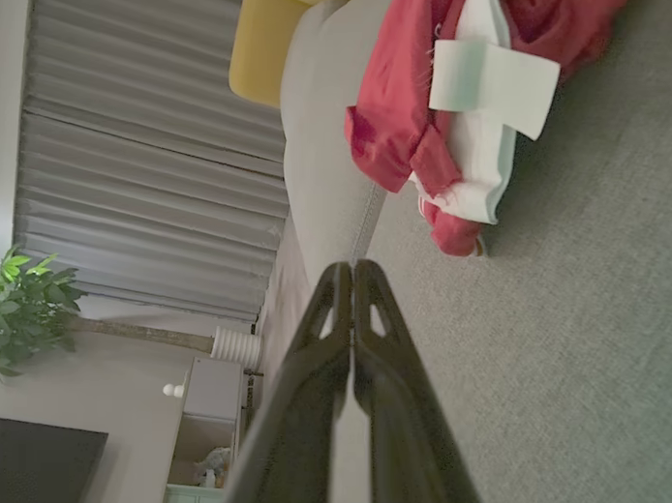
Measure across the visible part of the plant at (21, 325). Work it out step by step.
True size ≈ 76.9 cm
Endpoints: (10, 376), (37, 262)
Size in the image = √((37 - 10)² + (376 - 262)²) = 117 px
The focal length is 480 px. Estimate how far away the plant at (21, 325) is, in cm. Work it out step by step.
Depth = focal length × true size / size in the image = 480 × 76.9 / 117 = 315.5 cm
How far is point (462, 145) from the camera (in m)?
0.197
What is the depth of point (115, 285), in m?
4.034
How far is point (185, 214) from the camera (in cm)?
388.1
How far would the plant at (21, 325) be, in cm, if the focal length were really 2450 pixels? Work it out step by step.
Depth = focal length × true size / size in the image = 2450 × 76.9 / 117 = 1610.3 cm
